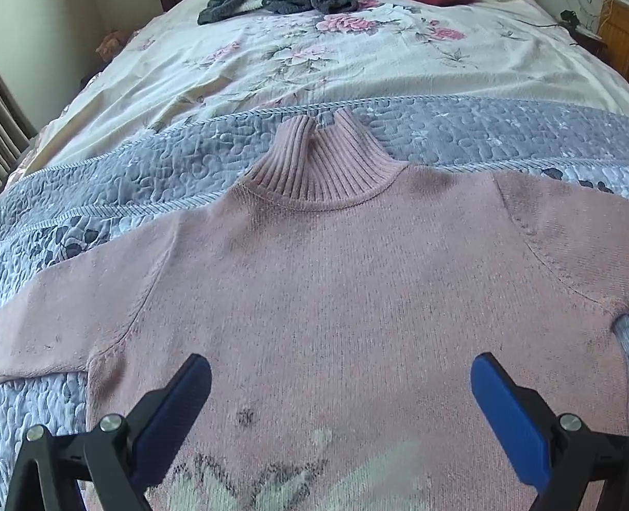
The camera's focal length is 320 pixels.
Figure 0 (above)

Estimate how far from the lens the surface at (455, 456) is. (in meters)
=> 0.156 m.
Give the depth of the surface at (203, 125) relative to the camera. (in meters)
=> 0.418 m.
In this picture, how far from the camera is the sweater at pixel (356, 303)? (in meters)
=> 0.238 m.
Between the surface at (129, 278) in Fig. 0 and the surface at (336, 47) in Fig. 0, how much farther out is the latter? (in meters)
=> 0.278 m.
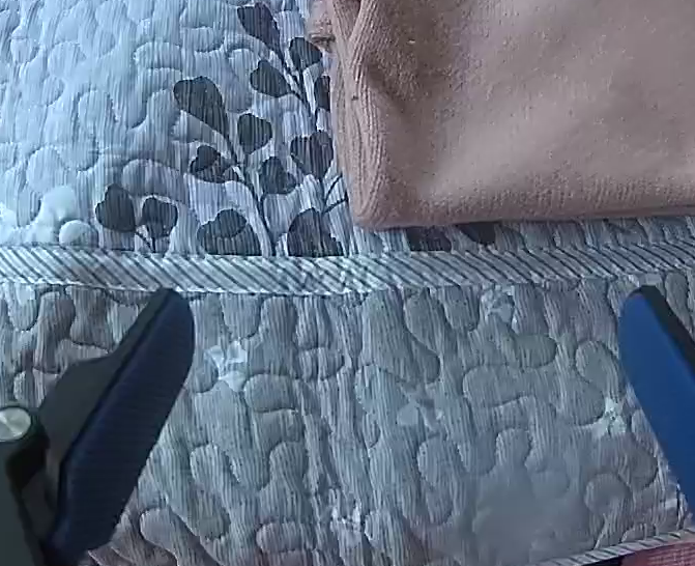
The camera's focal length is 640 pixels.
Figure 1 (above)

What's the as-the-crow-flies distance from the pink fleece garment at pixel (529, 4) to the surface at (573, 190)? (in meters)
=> 0.094 m.
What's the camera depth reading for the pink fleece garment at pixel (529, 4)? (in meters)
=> 0.273 m.
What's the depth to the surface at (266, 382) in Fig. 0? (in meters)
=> 0.211 m.
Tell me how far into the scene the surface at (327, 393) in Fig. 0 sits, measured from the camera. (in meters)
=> 0.200 m.
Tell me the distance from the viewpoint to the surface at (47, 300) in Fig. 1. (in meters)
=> 0.265 m.
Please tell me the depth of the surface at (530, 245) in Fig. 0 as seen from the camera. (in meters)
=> 0.226 m.
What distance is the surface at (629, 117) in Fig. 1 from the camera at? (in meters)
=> 0.269 m.
